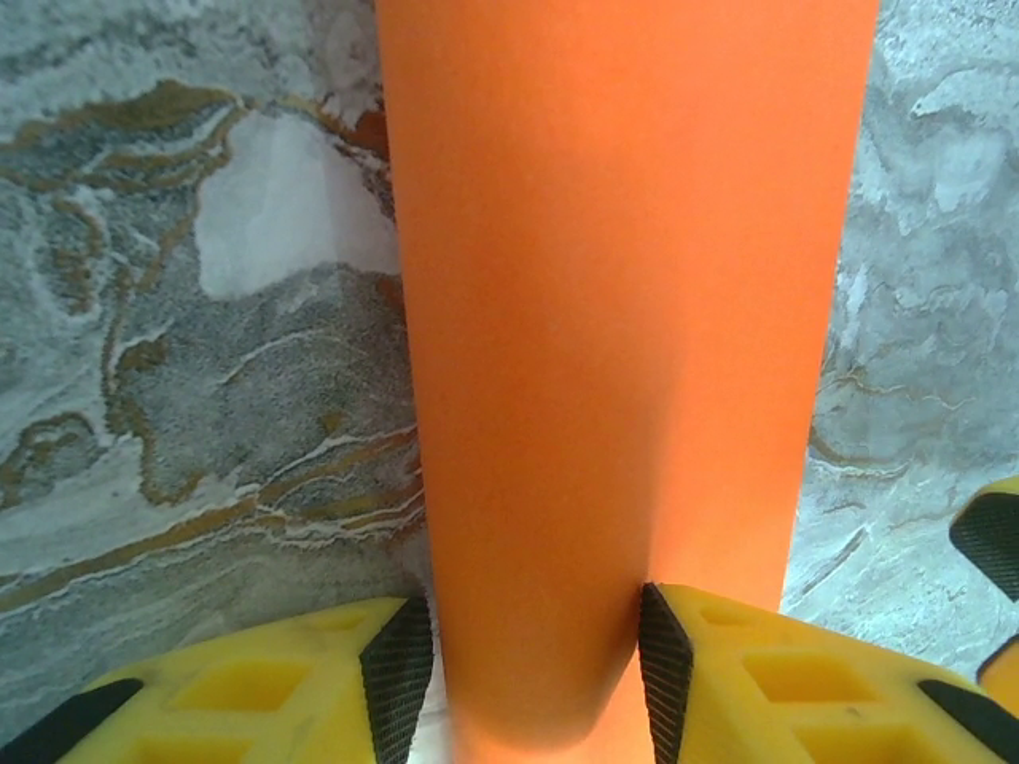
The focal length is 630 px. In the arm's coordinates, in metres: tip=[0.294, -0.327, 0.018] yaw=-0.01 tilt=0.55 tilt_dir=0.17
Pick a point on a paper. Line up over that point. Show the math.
Paper: at (621, 317)
Spot straight below the gripper: (526, 617)
Offset right in the picture ≈ 0.009 m
Offset up in the picture ≈ 0.047 m
Picture right, in the arm's axes = (cos(yaw), sin(yaw)) = (cos(-0.01), sin(-0.01)) = (1.000, -0.010)
Picture up, in the arm's axes = (-sin(yaw), cos(yaw)) = (0.010, 1.000)
Move = offset right * picture right + offset up * picture up = 0.009 * (1.000, -0.010) + 0.047 * (0.010, 1.000) = (0.009, 0.047) m
New position = tip + move = (0.294, -0.327) + (0.009, 0.047) = (0.303, -0.280) m
Distance to move = sqrt(0.009^2 + 0.047^2) = 0.048 m
Lined up before the move (within 0.02 m)? 0.048 >= 0.02, so no
